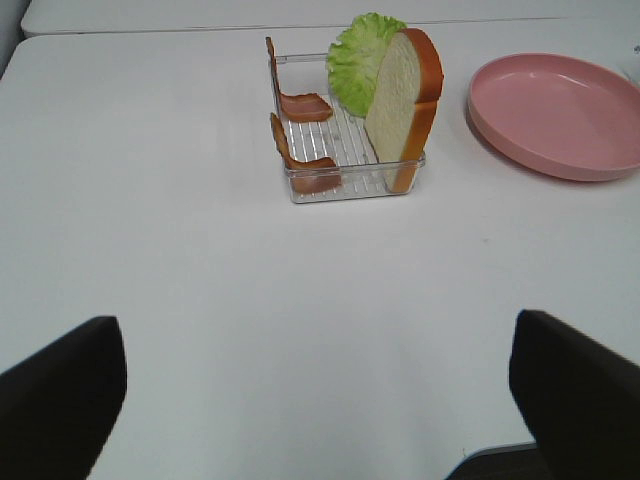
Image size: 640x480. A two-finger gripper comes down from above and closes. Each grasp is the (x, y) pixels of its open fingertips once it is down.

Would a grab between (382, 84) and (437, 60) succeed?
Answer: Yes

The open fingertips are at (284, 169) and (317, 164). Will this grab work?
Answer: No

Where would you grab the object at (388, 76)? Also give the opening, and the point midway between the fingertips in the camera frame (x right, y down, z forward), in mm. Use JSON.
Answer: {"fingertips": [[262, 150], [294, 147]], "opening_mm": 32, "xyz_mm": [-39, -68, 487]}

